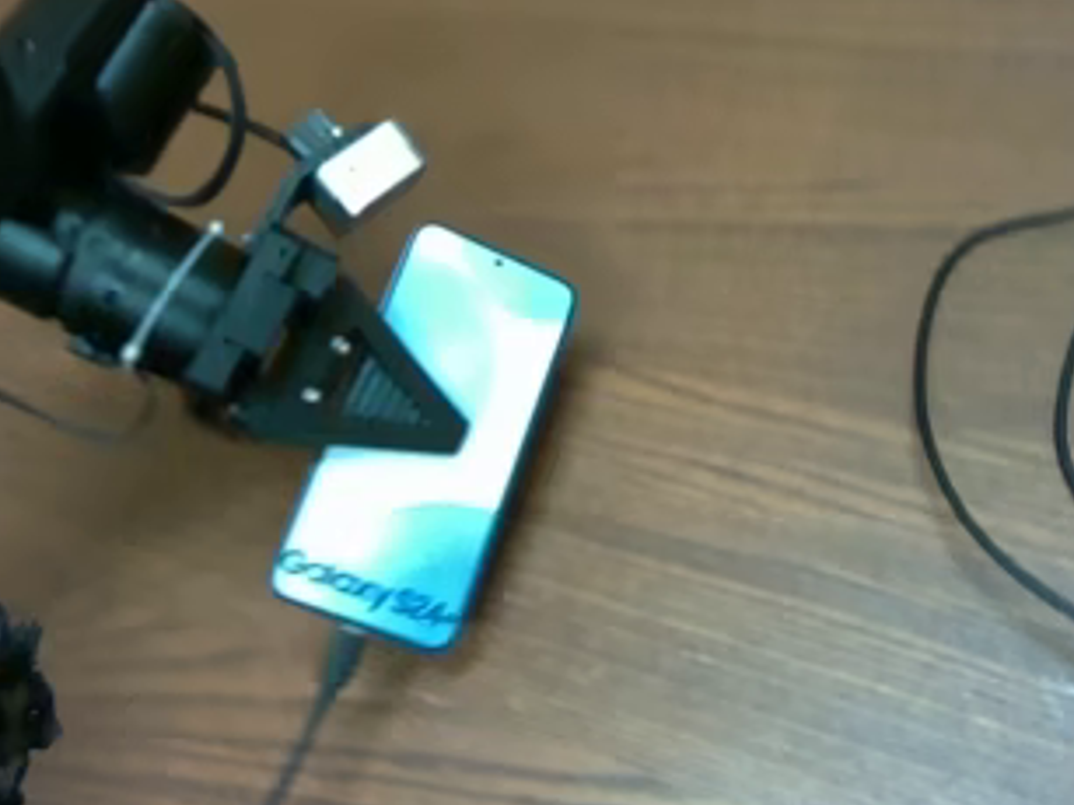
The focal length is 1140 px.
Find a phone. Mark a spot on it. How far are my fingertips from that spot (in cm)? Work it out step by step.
Where the fingertips would meet: pixel (603, 661), depth ≈ 9.5 cm
Phone: pixel (400, 512), depth ≈ 43.2 cm
Forward = object depth - fingertip depth = 43.2 - 9.5 = 33.7 cm
Right of the fingertips ≈ -7.8 cm
Down from the fingertips ≈ 6.7 cm
Distance = √(forward² + right² + down²) = √(33.7² + (-7.8)² + 6.7²) = 35.2 cm
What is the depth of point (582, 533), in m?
0.481
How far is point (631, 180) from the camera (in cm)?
58.5
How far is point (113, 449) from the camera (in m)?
0.559
